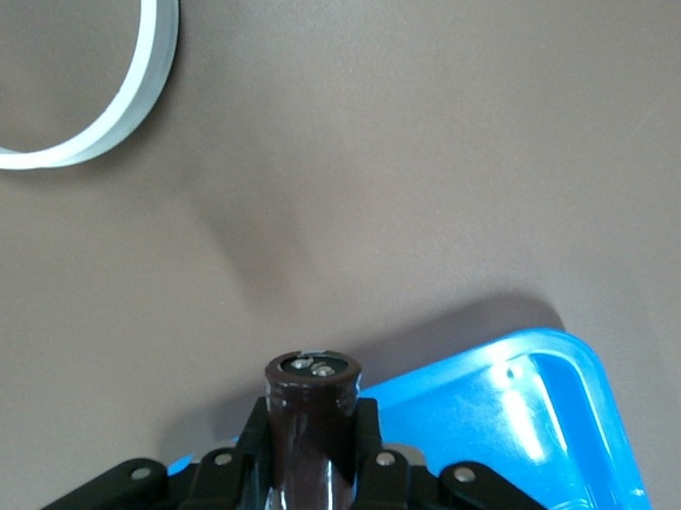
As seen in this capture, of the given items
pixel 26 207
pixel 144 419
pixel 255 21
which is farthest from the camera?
pixel 144 419

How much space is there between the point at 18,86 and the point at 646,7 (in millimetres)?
324

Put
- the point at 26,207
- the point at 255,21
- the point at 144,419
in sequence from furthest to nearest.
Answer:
the point at 144,419, the point at 26,207, the point at 255,21

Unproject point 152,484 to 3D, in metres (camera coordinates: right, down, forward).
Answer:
(-0.044, 0.054, 0.106)

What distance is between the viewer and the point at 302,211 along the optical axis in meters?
0.253

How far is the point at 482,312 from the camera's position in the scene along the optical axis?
0.259 m

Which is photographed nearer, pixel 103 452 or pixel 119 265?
pixel 119 265

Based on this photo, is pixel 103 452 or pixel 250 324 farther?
pixel 103 452

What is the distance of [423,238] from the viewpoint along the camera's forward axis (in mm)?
253

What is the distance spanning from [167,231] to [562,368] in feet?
0.748

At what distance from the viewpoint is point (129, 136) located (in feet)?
0.815

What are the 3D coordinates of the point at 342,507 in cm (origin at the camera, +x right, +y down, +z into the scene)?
(0.1, 7.8, 13.8)

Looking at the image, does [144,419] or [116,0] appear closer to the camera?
[116,0]

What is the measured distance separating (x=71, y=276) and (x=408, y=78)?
0.723ft

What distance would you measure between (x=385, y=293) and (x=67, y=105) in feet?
0.660

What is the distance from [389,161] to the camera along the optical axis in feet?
0.804

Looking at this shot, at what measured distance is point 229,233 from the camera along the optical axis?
25.7 centimetres

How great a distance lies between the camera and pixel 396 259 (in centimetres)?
25.6

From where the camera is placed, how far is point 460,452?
27.2 cm

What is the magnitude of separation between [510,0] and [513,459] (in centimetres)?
25.5

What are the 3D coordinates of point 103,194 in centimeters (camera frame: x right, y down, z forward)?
(-13.3, -3.3, 25.6)

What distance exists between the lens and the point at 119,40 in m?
0.239

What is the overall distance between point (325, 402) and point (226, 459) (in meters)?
0.032
